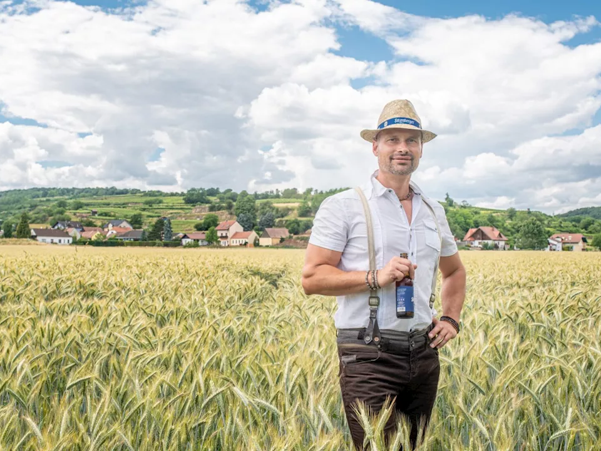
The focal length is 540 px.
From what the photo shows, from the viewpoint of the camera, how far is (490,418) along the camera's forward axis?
2774 millimetres

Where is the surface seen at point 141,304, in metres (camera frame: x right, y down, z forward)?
(-1.79, 0.89, 6.04)

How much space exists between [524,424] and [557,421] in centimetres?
38

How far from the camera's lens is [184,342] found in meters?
3.89

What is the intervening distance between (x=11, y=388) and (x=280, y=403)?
1.47 metres

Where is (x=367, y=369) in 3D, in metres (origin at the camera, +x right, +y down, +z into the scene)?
(0.31, 0.68, 2.54)

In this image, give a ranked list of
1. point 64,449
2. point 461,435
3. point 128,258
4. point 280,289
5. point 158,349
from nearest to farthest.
1. point 64,449
2. point 461,435
3. point 158,349
4. point 280,289
5. point 128,258

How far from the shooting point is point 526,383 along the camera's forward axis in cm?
334

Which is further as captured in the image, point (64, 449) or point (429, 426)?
point (429, 426)

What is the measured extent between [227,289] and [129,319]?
3.06m

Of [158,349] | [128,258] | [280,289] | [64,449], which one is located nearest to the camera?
[64,449]

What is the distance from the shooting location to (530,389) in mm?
2827

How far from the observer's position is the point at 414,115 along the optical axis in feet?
8.94

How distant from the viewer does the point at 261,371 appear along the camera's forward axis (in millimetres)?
3353

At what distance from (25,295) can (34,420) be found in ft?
17.5

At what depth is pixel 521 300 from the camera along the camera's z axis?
701 centimetres

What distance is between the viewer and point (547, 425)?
111 inches

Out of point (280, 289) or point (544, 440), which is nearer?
point (544, 440)

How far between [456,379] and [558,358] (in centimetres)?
66

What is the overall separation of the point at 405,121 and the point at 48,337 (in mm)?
3120

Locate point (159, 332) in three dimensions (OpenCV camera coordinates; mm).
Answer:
(-1132, 864, 4322)

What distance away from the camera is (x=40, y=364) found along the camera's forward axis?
3.39 m

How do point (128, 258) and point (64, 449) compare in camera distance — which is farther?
point (128, 258)
